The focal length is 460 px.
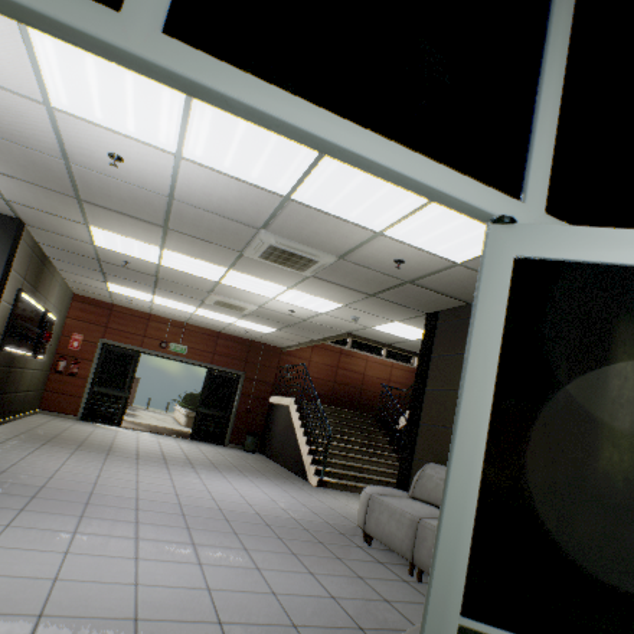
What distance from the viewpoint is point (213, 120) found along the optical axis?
346cm

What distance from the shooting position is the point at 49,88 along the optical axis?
3535mm

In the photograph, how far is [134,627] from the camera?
2.52 meters

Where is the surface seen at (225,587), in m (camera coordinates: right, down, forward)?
(-0.68, 2.02, 3.33)

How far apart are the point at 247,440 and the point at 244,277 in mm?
7332

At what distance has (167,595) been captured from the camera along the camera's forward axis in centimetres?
300

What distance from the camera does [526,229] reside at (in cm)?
125

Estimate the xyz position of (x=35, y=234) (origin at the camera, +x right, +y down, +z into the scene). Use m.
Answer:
(-4.51, -1.31, 7.60)

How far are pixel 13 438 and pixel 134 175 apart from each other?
5591 mm

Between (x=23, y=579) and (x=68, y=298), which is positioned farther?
(x=68, y=298)

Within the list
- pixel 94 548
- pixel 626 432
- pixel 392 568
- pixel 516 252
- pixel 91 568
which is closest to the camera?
pixel 626 432

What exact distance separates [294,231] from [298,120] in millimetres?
4086

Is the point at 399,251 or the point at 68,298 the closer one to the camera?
the point at 399,251

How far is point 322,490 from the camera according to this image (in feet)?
29.3

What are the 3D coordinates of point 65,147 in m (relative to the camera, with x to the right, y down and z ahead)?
(-2.31, -1.55, 4.40)

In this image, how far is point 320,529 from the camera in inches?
225

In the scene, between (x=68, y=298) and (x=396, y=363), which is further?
(x=396, y=363)

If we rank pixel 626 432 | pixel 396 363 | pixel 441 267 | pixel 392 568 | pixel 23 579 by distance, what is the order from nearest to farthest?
pixel 626 432, pixel 23 579, pixel 392 568, pixel 441 267, pixel 396 363

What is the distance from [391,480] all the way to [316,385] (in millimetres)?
5179

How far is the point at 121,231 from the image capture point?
6471 mm

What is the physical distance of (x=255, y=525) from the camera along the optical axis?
208 inches

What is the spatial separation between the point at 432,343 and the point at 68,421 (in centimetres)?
961

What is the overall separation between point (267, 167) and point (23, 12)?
10.1ft
